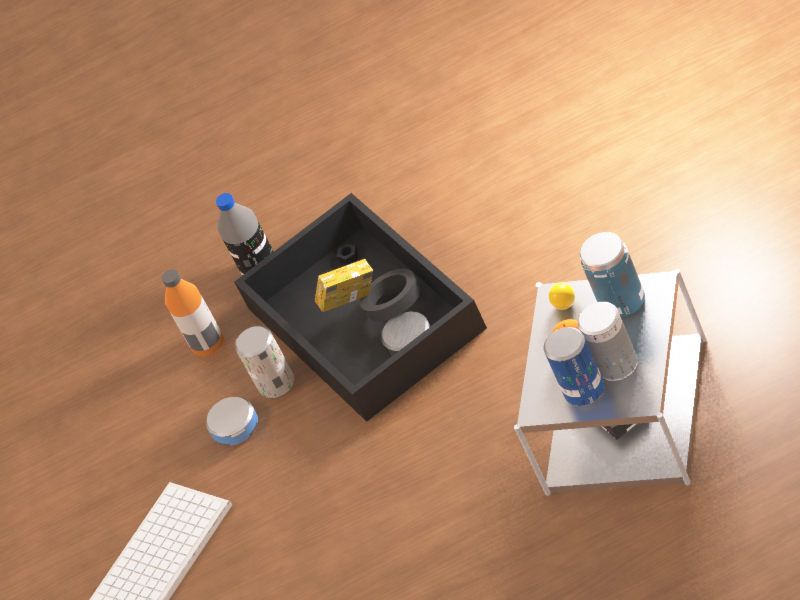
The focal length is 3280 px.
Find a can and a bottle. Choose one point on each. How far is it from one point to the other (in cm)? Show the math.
Can: pixel (264, 362), depth ≈ 548.9 cm
Bottle: pixel (191, 315), depth ≈ 560.0 cm
Gap across the image ≈ 15.1 cm
Depth gap = 560.0 - 548.9 = 11.1 cm
Total distance = √(gap across the image² + depth gap²) = √(15.1² + 11.1²) = 18.7 cm
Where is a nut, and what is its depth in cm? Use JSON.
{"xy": [345, 251], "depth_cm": 571.8}
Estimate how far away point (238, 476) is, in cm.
547.2
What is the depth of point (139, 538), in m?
5.429
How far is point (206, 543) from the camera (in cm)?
539.6
